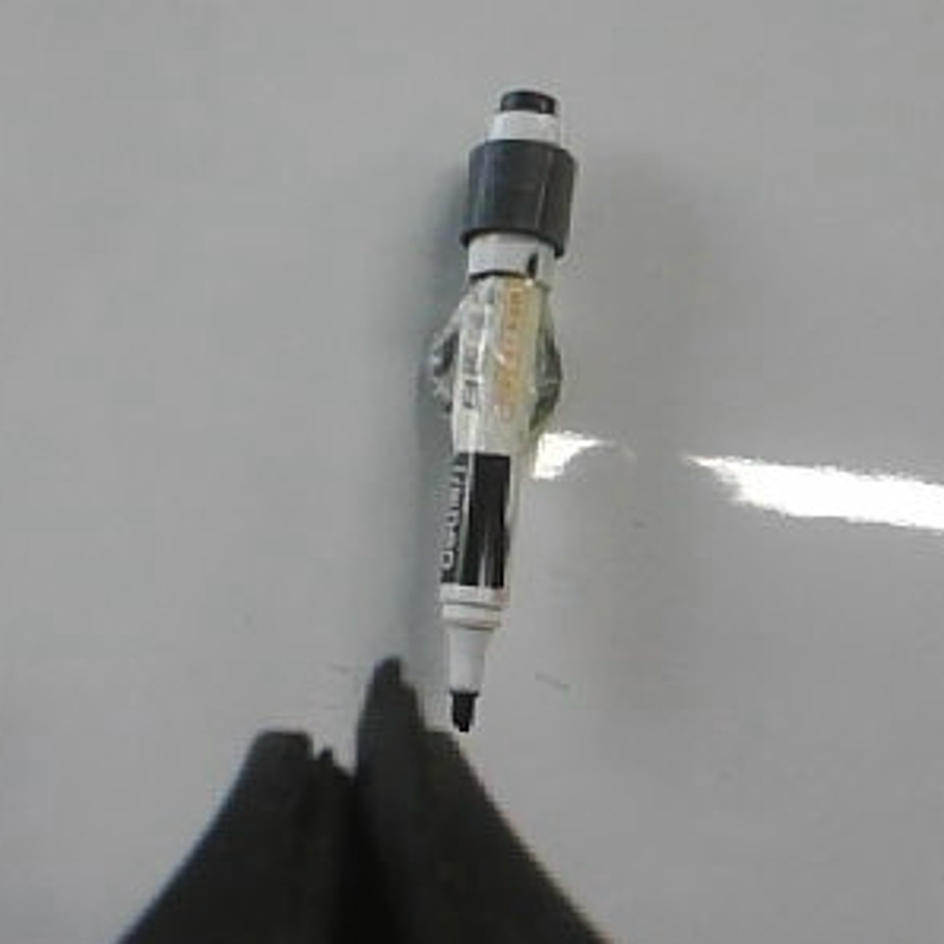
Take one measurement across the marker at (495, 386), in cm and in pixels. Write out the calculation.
Actual size ≈ 14.1 cm
Edges: (470, 727), (518, 92)
Apparent size = √((518 - 470)² + (727 - 92)²) = 637 px
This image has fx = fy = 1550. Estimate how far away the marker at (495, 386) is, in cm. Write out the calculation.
Depth = focal length · actual size / apparent size = 1550 · 14.1 / 637 = 34.3 cm
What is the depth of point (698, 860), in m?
0.352
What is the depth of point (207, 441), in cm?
36.7
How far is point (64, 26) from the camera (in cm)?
37.9
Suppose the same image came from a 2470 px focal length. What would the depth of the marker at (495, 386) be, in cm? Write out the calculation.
Depth = focal length · actual size / apparent size = 2470 · 14.1 / 637 = 54.7 cm
